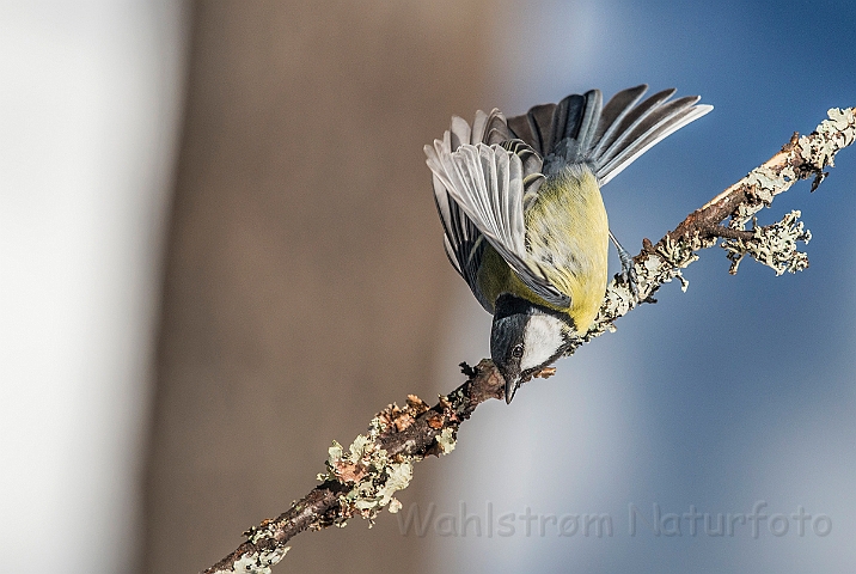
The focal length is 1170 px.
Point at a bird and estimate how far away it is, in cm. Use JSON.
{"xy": [542, 213], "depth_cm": 39.6}
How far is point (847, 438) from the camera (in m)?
0.49
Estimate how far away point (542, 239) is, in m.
0.39
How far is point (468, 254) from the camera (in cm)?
38.6
